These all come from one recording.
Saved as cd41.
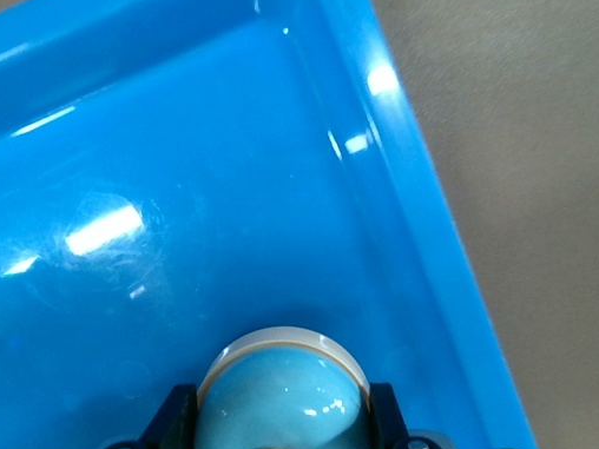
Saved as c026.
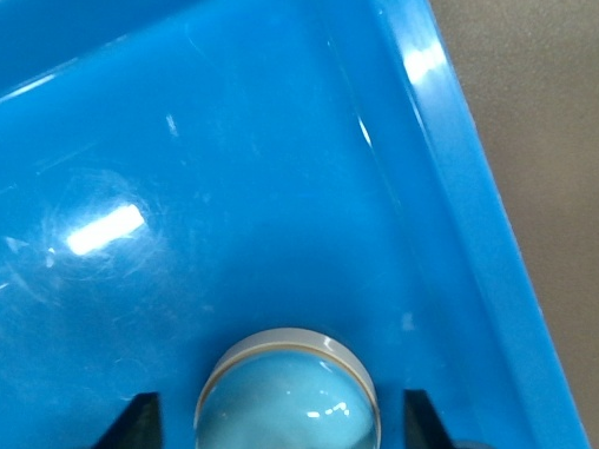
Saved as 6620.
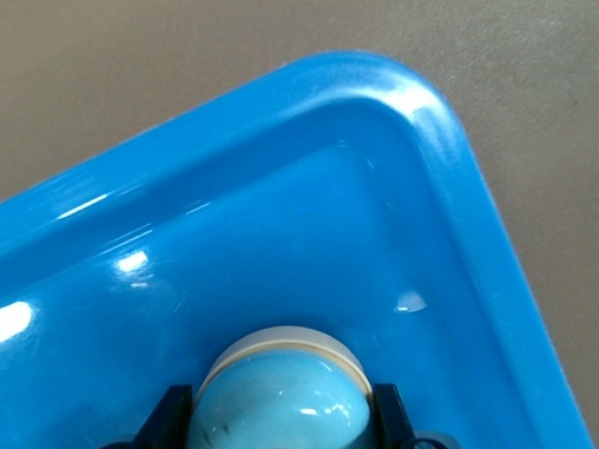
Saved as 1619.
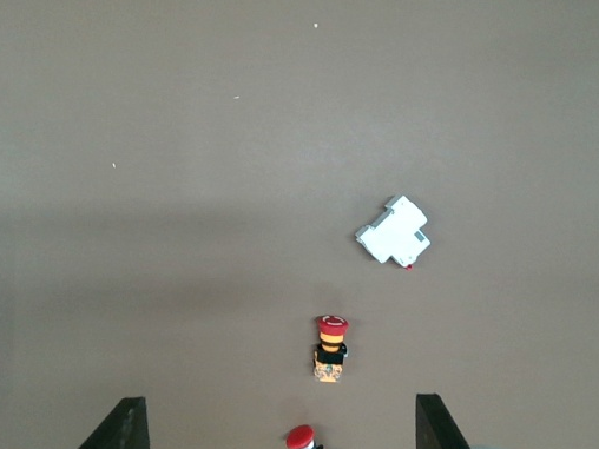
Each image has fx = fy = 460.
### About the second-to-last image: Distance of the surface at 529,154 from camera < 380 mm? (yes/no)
Yes.

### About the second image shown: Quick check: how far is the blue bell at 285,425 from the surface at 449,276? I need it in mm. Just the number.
67

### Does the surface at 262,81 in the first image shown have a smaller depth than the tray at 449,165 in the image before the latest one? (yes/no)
No.

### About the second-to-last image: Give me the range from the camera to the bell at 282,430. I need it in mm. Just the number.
122

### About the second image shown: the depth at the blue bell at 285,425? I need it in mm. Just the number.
126

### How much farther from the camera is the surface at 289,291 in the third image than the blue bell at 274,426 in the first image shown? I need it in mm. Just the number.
33

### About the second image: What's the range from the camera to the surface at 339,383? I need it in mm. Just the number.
133

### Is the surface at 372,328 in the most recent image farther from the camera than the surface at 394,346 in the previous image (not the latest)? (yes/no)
Yes.

